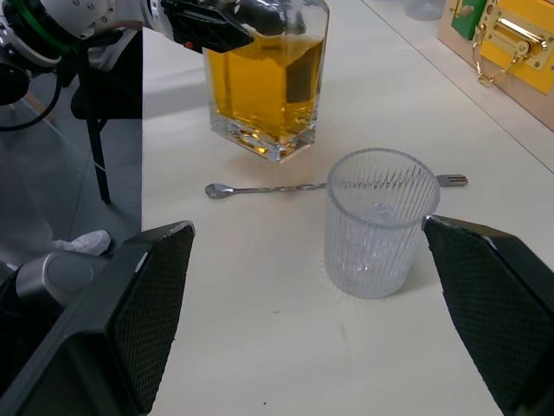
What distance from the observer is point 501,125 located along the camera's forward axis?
371mm

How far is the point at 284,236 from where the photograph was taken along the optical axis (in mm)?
301

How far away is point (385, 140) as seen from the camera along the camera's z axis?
0.37 m

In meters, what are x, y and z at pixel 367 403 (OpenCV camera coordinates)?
(0.058, 0.127, 0.214)

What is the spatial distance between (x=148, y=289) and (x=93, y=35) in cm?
36.0

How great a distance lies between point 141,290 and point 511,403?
0.08 meters

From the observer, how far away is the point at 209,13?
26.4cm

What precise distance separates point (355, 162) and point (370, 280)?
8.3 centimetres

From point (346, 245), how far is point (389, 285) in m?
0.06

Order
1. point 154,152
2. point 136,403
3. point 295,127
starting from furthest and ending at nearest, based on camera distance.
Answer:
point 154,152 → point 295,127 → point 136,403

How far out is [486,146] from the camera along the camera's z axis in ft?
1.16

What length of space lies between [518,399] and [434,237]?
4.4 cm

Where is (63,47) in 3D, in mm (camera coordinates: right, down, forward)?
(-210, -155, 330)

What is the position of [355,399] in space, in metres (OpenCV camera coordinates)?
(0.051, 0.125, 0.216)

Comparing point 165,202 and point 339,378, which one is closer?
point 339,378

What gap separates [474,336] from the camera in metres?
0.08

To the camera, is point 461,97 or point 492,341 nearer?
point 492,341

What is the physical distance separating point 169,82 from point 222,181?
22.0 centimetres

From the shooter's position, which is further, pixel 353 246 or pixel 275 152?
pixel 275 152

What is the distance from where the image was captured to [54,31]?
0.31 m

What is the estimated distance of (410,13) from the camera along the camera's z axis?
542mm

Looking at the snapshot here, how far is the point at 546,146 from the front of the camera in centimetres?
34.2

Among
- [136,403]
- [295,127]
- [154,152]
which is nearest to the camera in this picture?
[136,403]
